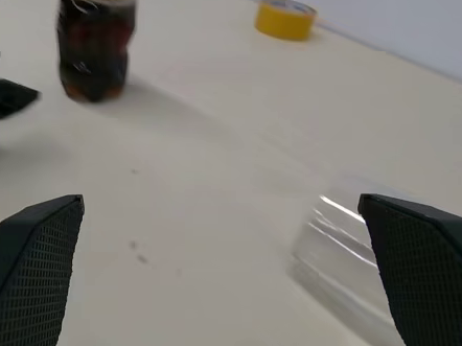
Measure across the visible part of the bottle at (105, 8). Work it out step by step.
Physical size ≈ 5.9 cm
Endpoints: (61, 6), (135, 11)
Size in pixels = √((135 - 61)² + (11 - 6)²) = 74 px
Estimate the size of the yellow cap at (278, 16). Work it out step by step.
Physical size ≈ 7.7 cm
Endpoints: (259, 12), (311, 25)
Size in pixels = √((311 - 259)² + (25 - 12)²) = 54 px
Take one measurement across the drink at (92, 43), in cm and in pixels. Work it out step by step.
Physical size ≈ 5.7 cm
Endpoints: (58, 41), (127, 47)
Size in pixels = √((127 - 58)² + (47 - 41)²) = 69 px
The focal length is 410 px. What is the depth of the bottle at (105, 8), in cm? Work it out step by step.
Depth = focal length · physical size / size in pixels = 410 · 5.9 / 74 = 32.7 cm
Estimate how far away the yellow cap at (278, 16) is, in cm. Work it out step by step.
Depth = focal length · physical size / size in pixels = 410 · 7.7 / 54 = 58.5 cm
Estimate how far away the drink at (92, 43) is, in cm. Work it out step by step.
Depth = focal length · physical size / size in pixels = 410 · 5.7 / 69 = 33.9 cm
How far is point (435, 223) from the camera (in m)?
0.076
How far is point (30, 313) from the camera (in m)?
0.069
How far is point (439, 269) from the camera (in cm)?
7.2
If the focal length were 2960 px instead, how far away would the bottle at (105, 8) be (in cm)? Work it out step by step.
Depth = focal length · physical size / size in pixels = 2960 · 5.9 / 74 = 236.0 cm
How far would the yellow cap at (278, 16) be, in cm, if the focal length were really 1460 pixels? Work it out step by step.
Depth = focal length · physical size / size in pixels = 1460 · 7.7 / 54 = 208.2 cm
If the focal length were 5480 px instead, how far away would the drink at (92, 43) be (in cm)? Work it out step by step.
Depth = focal length · physical size / size in pixels = 5480 · 5.7 / 69 = 452.7 cm
